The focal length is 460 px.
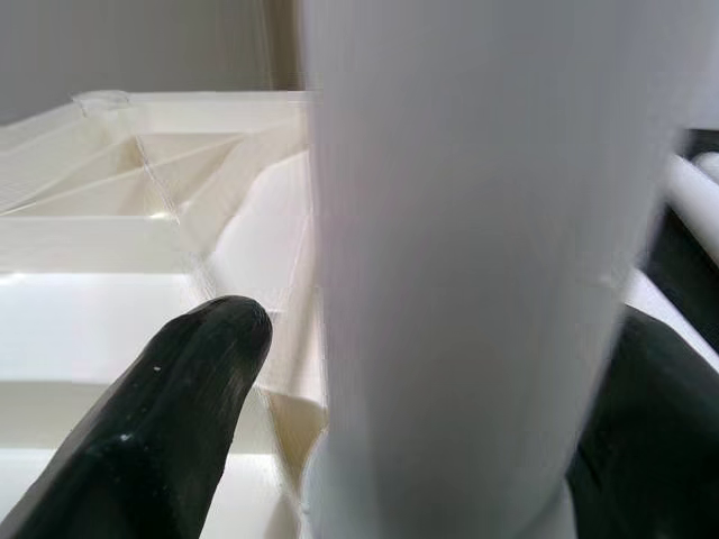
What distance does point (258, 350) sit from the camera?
0.090 meters

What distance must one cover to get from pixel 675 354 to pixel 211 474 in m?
0.070

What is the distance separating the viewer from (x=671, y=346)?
2.61 inches

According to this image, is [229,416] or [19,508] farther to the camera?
[229,416]

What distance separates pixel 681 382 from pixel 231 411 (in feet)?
0.220

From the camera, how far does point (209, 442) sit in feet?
0.219

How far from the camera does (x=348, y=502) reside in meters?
0.066

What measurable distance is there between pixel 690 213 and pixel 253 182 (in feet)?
0.873

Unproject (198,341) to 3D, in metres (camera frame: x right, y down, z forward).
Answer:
(-0.025, 0.012, 0.071)

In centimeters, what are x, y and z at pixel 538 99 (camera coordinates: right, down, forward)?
(1.9, -1.8, 4.9)

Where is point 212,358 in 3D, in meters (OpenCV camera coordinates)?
(-0.023, 0.015, 0.070)

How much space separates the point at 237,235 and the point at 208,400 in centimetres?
20.1

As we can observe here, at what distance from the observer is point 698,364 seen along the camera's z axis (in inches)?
2.53

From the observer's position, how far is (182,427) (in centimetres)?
6.1

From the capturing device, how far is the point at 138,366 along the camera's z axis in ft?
0.215

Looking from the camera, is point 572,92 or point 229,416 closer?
point 572,92

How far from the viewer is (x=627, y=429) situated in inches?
2.59

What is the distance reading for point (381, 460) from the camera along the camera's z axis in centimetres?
6.2

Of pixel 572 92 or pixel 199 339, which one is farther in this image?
pixel 199 339
